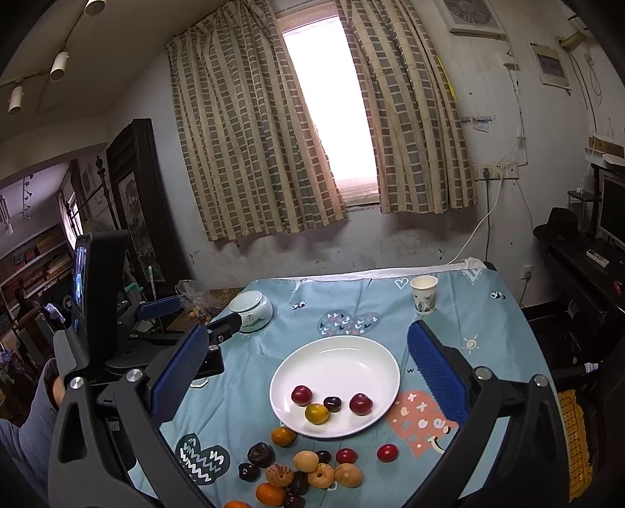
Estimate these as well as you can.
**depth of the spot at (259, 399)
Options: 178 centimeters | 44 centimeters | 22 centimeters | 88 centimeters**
44 centimeters

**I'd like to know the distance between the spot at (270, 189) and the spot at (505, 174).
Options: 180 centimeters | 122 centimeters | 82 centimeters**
122 centimeters

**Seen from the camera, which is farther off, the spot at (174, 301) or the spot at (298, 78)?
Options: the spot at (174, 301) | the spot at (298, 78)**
the spot at (298, 78)

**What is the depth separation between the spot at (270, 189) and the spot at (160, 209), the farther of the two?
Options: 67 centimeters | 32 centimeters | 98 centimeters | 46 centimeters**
32 centimeters

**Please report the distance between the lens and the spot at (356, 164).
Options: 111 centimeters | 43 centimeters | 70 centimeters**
111 centimeters

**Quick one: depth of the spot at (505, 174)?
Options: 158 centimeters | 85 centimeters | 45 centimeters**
85 centimeters

